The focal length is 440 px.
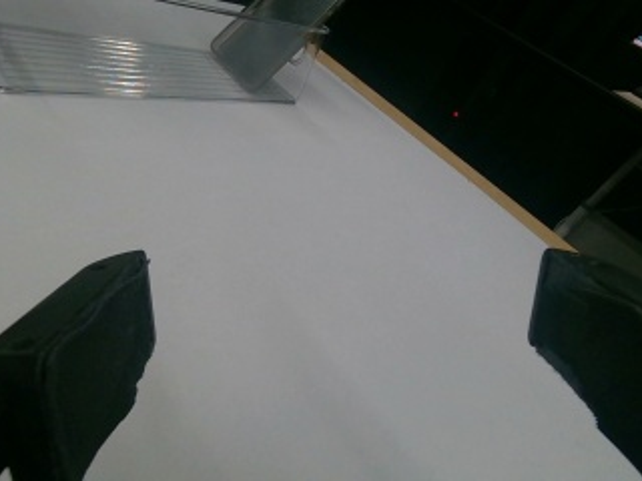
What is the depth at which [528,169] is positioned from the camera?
163.7 centimetres

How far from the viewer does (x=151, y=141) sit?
0.935ft

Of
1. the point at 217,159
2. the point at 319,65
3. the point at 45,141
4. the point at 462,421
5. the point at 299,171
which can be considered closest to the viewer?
the point at 462,421

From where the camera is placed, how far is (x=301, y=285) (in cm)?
24.3

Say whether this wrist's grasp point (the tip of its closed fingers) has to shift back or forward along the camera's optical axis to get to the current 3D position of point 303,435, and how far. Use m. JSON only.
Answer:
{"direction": "forward", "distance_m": 0.065}

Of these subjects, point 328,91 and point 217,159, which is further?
point 328,91

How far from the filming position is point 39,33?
0.26m

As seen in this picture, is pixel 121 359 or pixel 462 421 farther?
pixel 462 421

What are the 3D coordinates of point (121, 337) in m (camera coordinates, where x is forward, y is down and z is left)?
(0.075, 0.017, 0.035)

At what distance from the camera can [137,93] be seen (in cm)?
31.6

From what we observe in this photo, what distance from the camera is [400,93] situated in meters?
1.58

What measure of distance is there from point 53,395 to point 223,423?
0.403 ft

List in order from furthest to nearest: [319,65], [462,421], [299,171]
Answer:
[319,65] → [299,171] → [462,421]

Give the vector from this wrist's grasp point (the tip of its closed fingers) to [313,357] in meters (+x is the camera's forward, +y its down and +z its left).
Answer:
(0.096, 0.050, 0.008)

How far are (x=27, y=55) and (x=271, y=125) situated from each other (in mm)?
179

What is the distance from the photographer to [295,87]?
0.41 m

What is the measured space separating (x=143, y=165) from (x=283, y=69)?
195 mm

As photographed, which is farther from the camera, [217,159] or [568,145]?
[568,145]

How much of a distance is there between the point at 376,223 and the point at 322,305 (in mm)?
106

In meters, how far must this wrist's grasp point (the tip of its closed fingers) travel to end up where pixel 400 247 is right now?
0.20

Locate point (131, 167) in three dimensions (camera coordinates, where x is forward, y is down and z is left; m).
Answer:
(0.257, -0.044, 0.114)

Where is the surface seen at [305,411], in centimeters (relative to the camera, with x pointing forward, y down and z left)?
(18.7, 7.4, 0.7)

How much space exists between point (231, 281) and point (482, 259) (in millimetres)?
212

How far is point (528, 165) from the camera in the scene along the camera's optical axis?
1.63m

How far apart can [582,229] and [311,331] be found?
64.76 inches

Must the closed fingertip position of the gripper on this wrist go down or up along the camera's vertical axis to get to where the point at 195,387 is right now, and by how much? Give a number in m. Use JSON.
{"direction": "down", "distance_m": 0.053}

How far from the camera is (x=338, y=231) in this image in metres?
0.29
